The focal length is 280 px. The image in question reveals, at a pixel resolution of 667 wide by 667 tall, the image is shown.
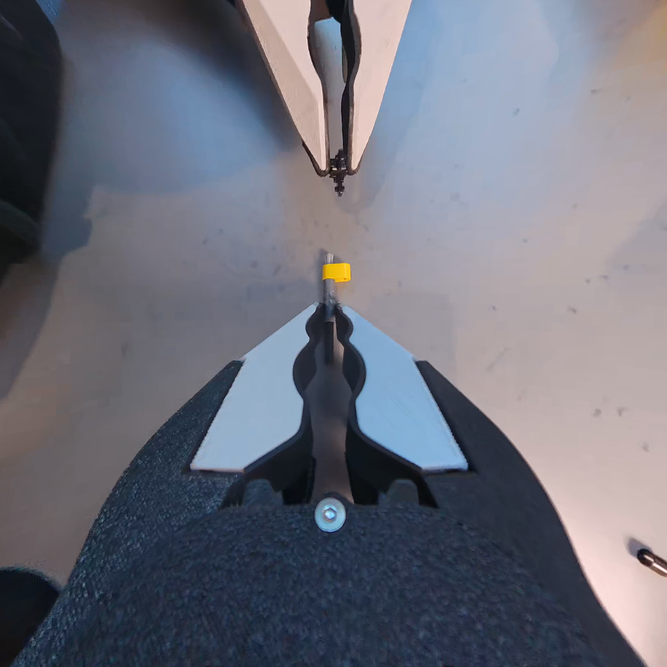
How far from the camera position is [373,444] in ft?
0.22

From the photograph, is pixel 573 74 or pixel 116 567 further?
pixel 573 74

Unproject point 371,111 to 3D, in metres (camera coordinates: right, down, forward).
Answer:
(0.015, -0.090, 0.113)

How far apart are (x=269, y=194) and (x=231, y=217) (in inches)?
1.07

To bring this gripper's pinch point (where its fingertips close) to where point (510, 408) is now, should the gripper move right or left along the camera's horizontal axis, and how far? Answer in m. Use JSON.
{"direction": "right", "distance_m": 0.092}

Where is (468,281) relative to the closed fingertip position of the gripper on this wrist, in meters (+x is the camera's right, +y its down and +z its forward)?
(0.076, -0.015, 0.005)

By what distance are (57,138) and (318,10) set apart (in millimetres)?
178

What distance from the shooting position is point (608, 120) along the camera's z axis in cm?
17.2

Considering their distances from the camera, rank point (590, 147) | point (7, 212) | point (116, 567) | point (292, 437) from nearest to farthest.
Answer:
1. point (116, 567)
2. point (292, 437)
3. point (7, 212)
4. point (590, 147)

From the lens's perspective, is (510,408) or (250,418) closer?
(250,418)

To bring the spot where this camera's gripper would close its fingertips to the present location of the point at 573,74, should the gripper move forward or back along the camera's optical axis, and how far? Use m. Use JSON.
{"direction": "forward", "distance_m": 0.026}

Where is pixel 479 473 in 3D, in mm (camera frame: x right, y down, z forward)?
(33, 31, 62)

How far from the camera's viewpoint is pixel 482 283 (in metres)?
0.16

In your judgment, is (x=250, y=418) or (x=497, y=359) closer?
(x=250, y=418)

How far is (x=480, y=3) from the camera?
18.9cm

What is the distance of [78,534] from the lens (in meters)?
0.14

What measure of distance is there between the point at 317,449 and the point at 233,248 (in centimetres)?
12.3

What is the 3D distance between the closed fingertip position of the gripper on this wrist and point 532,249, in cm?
11.9

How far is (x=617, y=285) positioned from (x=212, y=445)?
0.21m

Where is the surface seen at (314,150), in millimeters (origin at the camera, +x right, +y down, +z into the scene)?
(-8, -76, 116)

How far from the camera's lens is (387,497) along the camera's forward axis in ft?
0.19

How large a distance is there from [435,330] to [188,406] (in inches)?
4.91

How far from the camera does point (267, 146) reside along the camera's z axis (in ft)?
0.58

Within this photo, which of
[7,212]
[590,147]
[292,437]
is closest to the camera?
[292,437]

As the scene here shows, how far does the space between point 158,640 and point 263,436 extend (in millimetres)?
36

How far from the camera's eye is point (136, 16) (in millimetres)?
194

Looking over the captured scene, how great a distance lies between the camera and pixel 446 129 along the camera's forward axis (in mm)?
175
